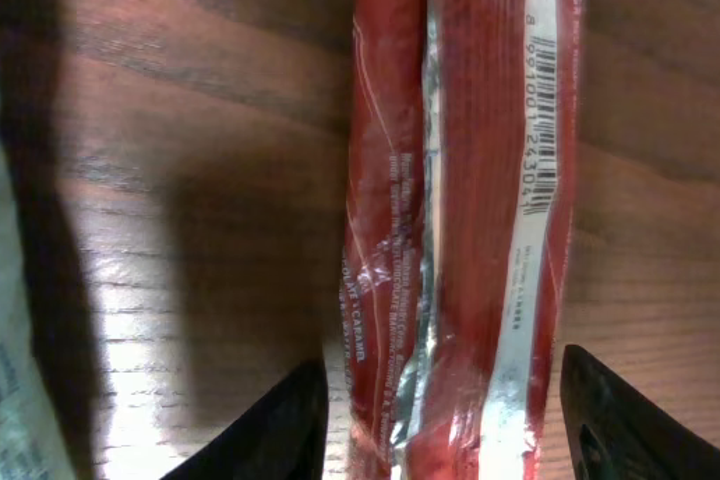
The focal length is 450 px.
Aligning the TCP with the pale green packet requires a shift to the left.
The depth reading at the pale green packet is 0.07 m.
